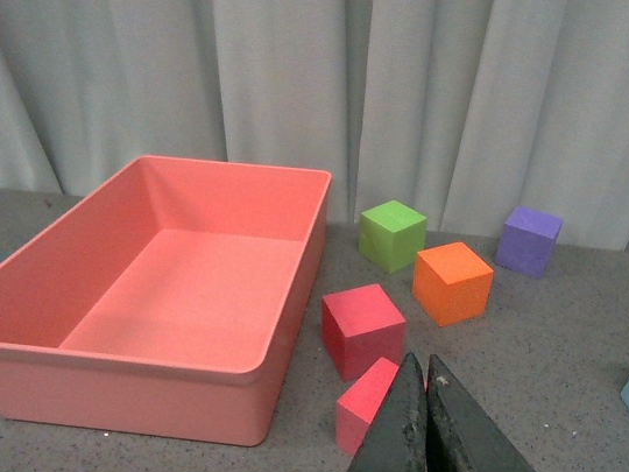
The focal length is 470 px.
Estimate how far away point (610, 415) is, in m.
0.42
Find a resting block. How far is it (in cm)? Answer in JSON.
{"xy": [391, 230], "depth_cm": 55.2}
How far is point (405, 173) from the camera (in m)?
0.63
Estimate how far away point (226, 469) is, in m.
0.36
